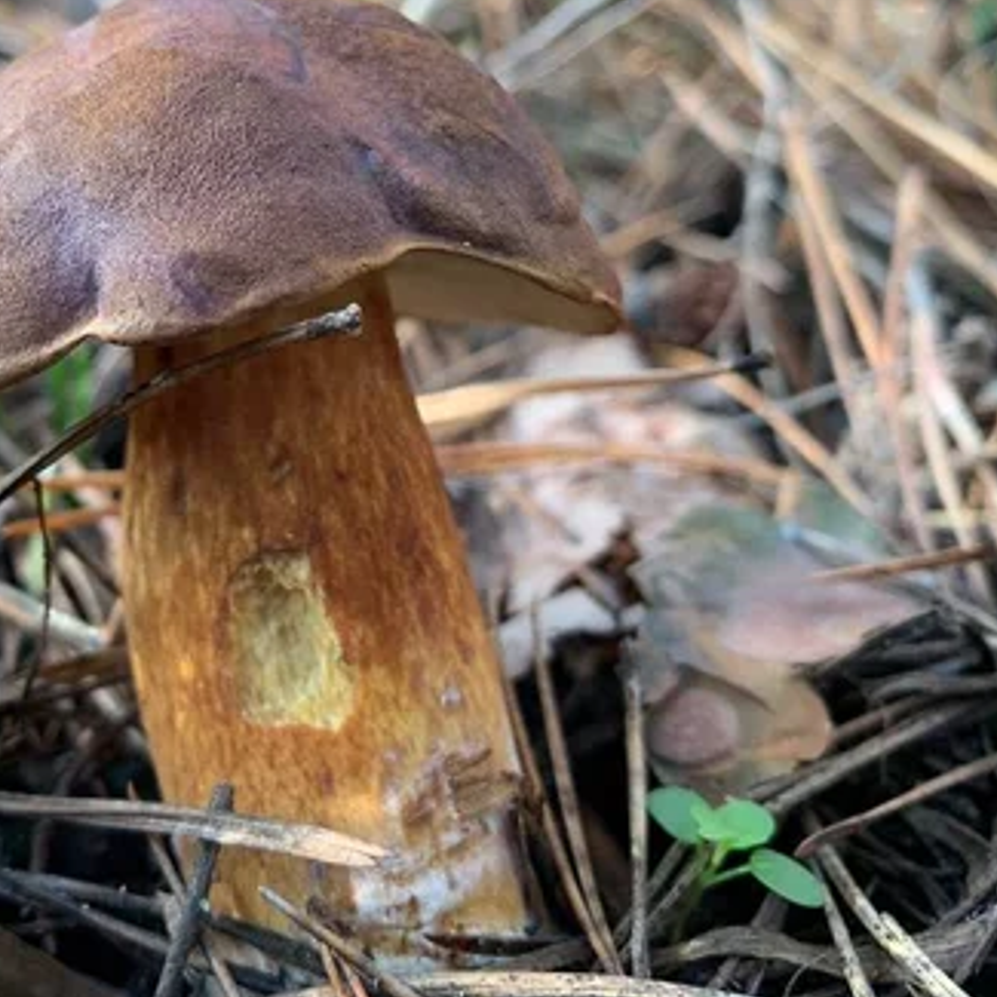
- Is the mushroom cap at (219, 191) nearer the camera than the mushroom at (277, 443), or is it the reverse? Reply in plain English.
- Pretty sure it's the mushroom cap.
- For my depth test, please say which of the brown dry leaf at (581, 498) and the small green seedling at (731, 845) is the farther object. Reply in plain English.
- It would be the brown dry leaf.
